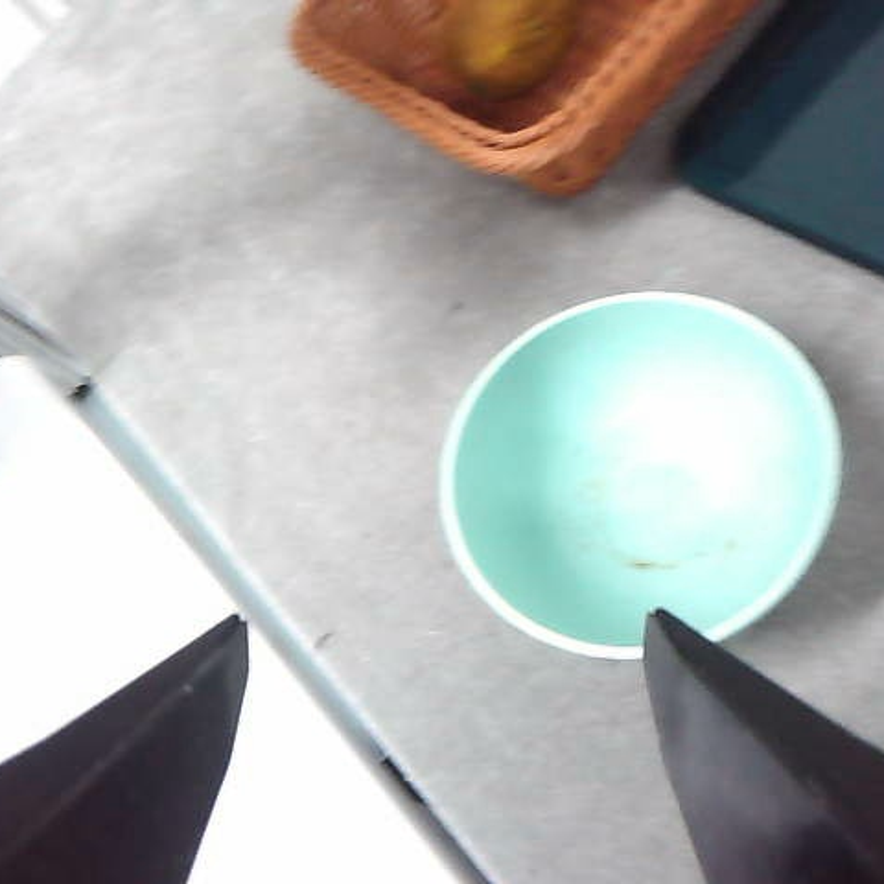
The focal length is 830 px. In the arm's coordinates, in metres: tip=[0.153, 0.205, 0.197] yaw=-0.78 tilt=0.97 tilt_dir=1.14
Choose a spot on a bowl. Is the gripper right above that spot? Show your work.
Bowl: at (643, 455)
Going straight down, the gripper lands at: (689, 782)
Error right in the image ≈ 0.000 m
Error up in the image ≈ 0.112 m
Image right, in the arm's axes = (cos(yaw), sin(yaw)) = (cos(-0.78), sin(-0.78)) = (0.711, -0.703)
Image up, in the arm's axes = (-sin(yaw), cos(yaw)) = (0.703, 0.711)
Move = error right * image right + error up * image up = 0.000 * (0.711, -0.703) + 0.112 * (0.703, 0.711) = (0.079, 0.080) m
Goal = tip + move = (0.153, 0.205) + (0.079, 0.080) = (0.232, 0.285) m
Distance to move = sqrt(0.079^2 + 0.080^2) = 0.112 m
Lined up (within 0.02 m)? 0.112 >= 0.02, so no
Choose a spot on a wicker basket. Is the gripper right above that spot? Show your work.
Wicker basket: at (558, 137)
Going straight down, the gripper lands at: (689, 782)
Error right in the image ≈ -0.004 m
Error up in the image ≈ 0.216 m
Image right, in the arm's axes = (cos(yaw), sin(yaw)) = (cos(-0.78), sin(-0.78)) = (0.711, -0.703)
Image up, in the arm's axes = (-sin(yaw), cos(yaw)) = (0.703, 0.711)
Move = error right * image right + error up * image up = -0.004 * (0.711, -0.703) + 0.216 * (0.703, 0.711) = (0.149, 0.156) m
Goal = tip + move = (0.153, 0.205) + (0.149, 0.156) = (0.302, 0.361) m
Distance to move = sqrt(0.149^2 + 0.156^2) = 0.216 m
Lined up (within 0.02 m)? 0.216 >= 0.02, so no
